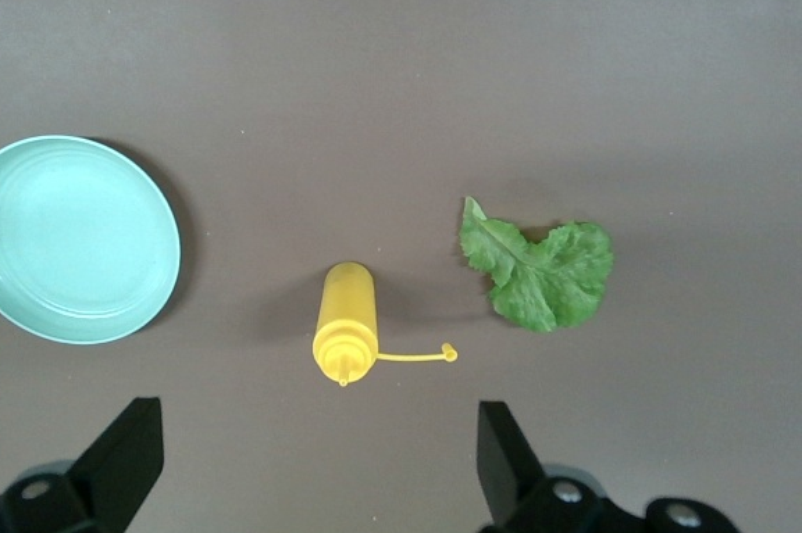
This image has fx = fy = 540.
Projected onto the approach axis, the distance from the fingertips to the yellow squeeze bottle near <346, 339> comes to 8.3 inches.
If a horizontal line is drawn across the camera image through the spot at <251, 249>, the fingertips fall below it.
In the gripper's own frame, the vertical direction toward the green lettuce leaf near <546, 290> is down.
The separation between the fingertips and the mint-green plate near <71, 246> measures 17.0 inches.
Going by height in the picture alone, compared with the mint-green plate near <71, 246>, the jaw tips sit lower.
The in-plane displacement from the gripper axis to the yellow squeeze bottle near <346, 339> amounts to 0.1 inches right and 2.0 inches down.
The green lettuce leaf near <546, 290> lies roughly 15.9 inches from the fingertips.
